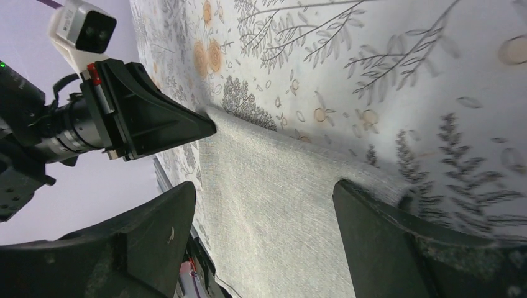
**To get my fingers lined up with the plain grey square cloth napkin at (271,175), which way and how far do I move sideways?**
right: 5 mm

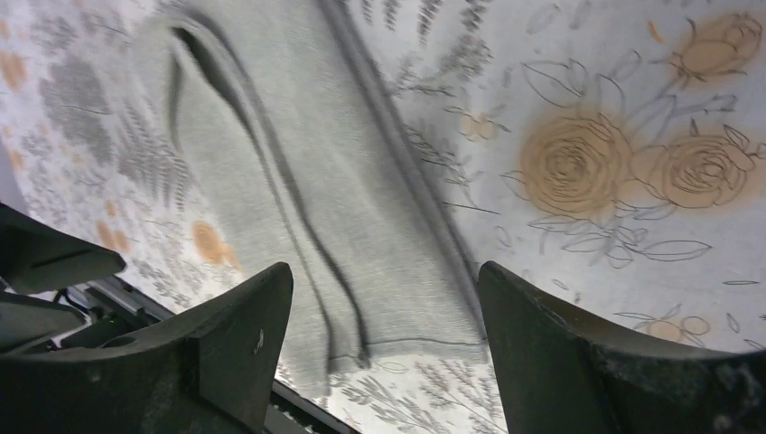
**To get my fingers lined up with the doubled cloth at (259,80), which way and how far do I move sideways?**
left: 76 mm

